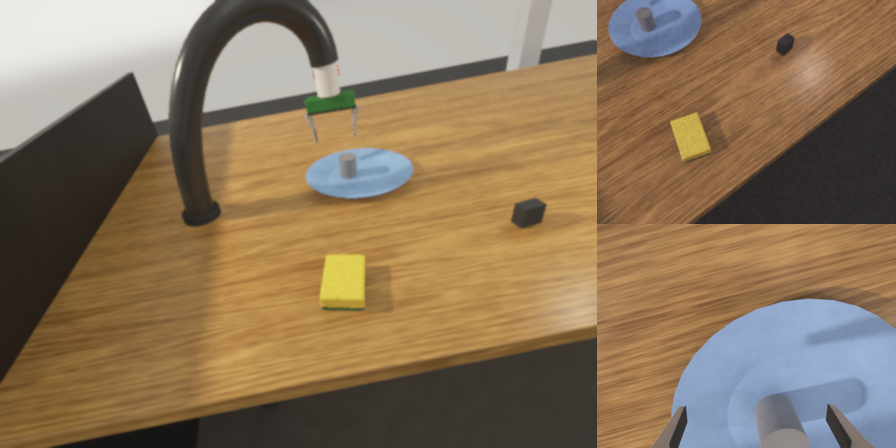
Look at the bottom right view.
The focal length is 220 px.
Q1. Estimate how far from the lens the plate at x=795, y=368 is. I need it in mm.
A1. It's 230 mm away.

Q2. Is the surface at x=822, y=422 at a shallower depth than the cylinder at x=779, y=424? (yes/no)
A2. No.

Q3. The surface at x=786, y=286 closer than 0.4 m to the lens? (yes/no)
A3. Yes.

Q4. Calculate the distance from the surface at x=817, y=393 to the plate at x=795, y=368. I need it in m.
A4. Roughly 0.041 m in a straight line.

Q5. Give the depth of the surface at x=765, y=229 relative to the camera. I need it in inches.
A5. Maybe 7.5 in.

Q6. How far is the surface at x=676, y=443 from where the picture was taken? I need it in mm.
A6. That's 128 mm.

